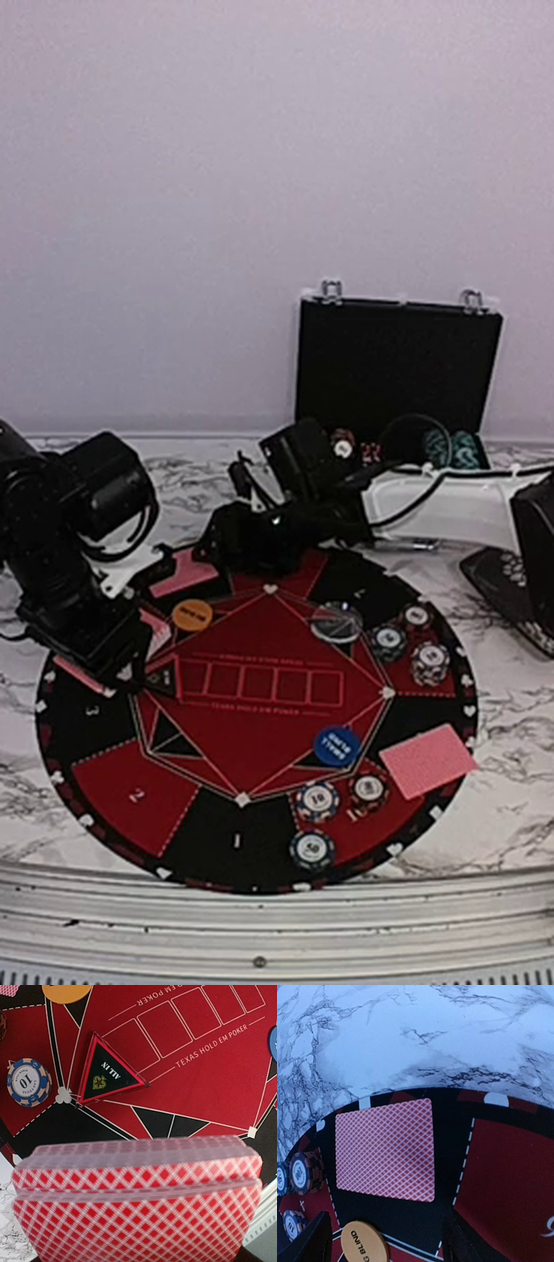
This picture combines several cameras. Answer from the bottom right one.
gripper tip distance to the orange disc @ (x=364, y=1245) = 67 millimeters
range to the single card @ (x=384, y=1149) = 141 millimeters
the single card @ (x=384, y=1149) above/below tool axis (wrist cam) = 5 millimeters up
